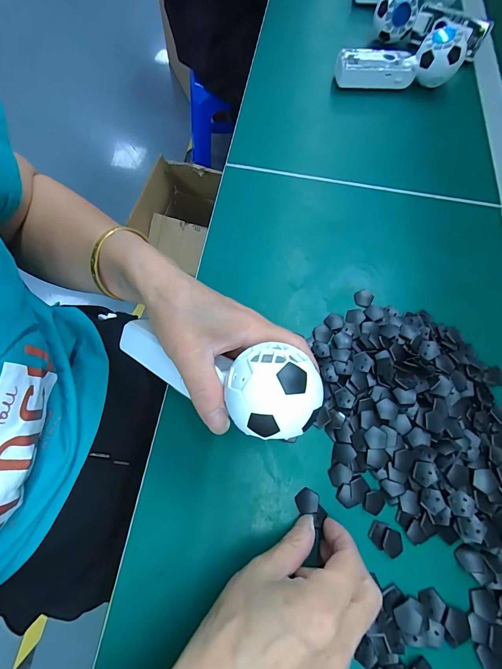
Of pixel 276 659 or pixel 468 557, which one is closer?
pixel 276 659

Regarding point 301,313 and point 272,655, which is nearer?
point 272,655

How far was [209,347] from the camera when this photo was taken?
20.1 centimetres

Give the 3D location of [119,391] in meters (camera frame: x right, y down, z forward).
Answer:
(-0.153, 0.066, 0.351)

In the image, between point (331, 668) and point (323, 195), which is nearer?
point (331, 668)

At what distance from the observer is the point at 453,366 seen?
280 millimetres

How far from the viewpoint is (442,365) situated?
0.277 m

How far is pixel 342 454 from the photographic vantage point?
0.838ft

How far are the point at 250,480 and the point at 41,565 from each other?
226mm

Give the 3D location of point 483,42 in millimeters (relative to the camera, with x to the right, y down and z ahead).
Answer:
(360, -452, 466)

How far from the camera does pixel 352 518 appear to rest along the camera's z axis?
0.244 metres

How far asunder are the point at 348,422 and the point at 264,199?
0.933 ft

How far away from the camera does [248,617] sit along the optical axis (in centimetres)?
16.9

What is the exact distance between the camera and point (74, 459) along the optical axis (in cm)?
28.3

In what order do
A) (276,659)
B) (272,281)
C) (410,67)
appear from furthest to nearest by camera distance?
(410,67)
(272,281)
(276,659)

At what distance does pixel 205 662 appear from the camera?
16.0 centimetres

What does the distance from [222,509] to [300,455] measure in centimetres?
7.8

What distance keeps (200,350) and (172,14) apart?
1.051 m

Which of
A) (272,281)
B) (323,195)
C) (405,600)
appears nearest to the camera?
(405,600)

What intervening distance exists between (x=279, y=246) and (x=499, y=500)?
0.307 metres

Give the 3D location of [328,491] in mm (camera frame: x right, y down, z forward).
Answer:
(65, 132, 252)

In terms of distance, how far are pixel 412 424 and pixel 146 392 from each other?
0.284 metres

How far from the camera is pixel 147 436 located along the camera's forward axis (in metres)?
0.335
